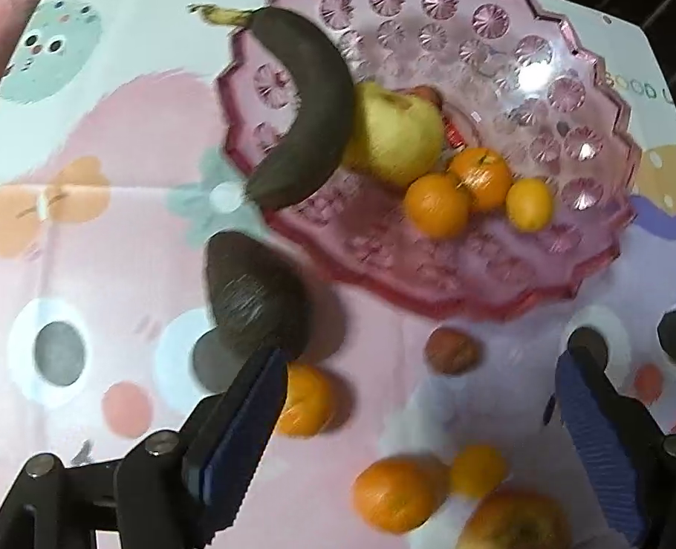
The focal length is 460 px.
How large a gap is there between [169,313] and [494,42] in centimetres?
30.6

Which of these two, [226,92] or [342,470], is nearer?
[226,92]

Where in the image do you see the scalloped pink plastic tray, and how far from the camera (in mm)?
(538, 297), 222 mm

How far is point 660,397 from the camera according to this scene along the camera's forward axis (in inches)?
11.22

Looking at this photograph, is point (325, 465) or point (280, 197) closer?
point (280, 197)

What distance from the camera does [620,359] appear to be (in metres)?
0.290

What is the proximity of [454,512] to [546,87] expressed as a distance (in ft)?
1.021

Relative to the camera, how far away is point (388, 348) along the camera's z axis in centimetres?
27.6

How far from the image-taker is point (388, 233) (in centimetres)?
27.0

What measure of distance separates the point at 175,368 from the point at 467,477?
0.180 metres

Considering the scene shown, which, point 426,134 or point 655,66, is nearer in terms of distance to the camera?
point 426,134

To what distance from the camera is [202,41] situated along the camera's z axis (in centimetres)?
31.8

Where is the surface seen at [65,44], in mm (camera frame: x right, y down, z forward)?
(-243, -183, 304)

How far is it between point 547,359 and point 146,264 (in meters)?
0.270

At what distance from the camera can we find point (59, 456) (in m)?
0.234

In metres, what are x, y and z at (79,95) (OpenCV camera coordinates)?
(-0.207, -0.130, 0.294)

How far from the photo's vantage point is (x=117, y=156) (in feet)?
0.941

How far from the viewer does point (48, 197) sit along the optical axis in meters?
0.273
